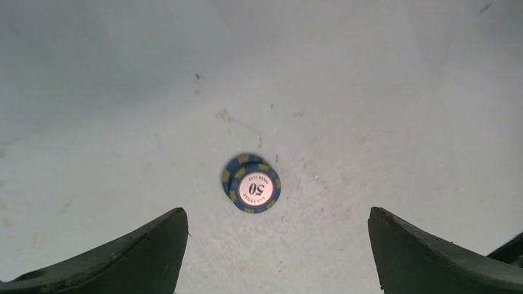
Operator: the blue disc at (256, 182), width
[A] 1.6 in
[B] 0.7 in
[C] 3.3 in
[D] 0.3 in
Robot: A
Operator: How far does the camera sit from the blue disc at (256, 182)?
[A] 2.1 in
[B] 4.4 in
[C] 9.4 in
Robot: C
